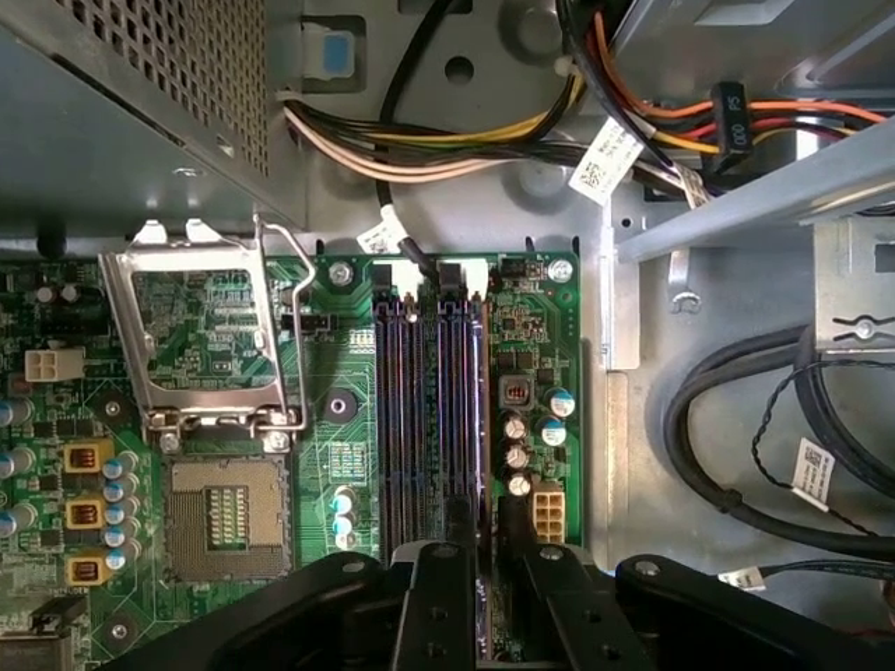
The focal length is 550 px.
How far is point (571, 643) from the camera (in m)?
0.077
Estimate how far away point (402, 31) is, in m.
0.188
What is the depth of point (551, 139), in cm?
18.2
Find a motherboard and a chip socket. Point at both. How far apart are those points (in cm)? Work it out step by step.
Motherboard: at (439, 385), depth ≈ 16.7 cm
Chip socket: at (225, 503), depth ≈ 18.1 cm
Difference in the image plane ≈ 8.1 cm
Depth difference = 18.1 - 16.7 = 1.4 cm
Distance = sqrt(difference in the image plane^2 + depth difference^2) = sqrt(8.1^2 + 1.4^2) = 8.2 cm
